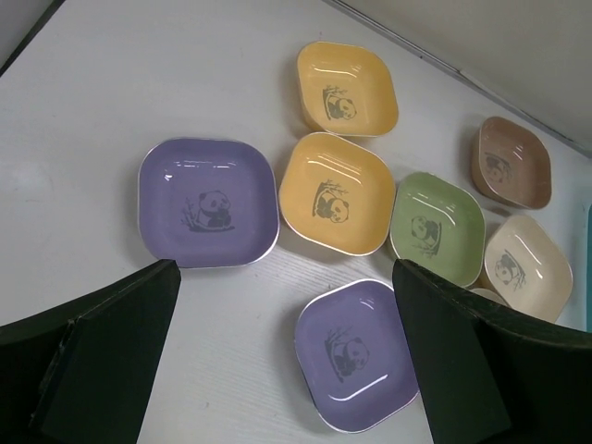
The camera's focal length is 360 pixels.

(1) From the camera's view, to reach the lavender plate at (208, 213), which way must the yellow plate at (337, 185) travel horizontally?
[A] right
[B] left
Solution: B
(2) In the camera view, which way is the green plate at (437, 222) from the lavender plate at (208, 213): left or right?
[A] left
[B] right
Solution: B
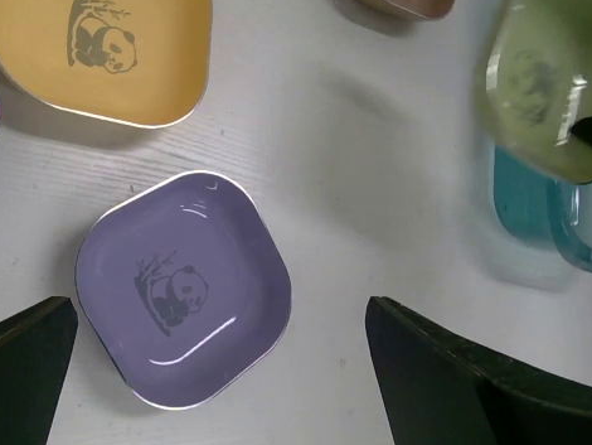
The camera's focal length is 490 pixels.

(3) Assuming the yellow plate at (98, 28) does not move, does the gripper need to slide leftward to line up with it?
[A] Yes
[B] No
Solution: A
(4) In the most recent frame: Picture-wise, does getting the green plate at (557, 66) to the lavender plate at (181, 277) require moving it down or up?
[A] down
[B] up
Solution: A
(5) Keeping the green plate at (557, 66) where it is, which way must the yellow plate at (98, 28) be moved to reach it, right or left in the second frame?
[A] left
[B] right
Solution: B
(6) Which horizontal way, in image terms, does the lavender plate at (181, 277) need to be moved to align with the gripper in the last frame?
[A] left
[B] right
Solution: B
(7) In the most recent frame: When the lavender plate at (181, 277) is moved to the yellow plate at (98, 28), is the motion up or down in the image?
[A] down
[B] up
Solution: B
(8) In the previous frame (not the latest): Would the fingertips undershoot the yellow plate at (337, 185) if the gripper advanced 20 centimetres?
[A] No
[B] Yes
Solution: B
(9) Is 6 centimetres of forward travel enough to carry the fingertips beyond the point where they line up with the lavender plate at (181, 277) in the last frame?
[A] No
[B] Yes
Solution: A
